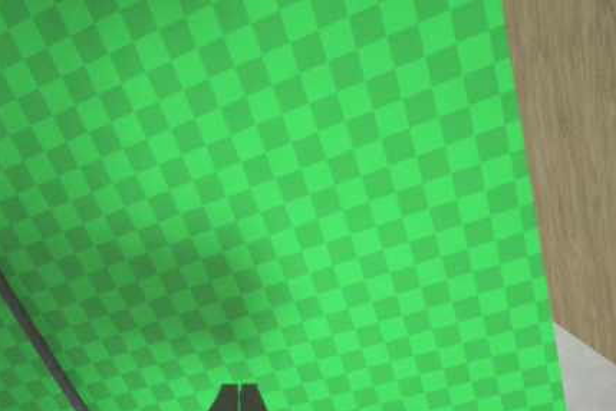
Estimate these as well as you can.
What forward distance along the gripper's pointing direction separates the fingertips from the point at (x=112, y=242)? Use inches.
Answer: ~3.0 inches
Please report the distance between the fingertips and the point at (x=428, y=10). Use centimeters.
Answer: ~17.3 centimeters
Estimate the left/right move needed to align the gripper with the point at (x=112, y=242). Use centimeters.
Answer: left 7.2 centimeters
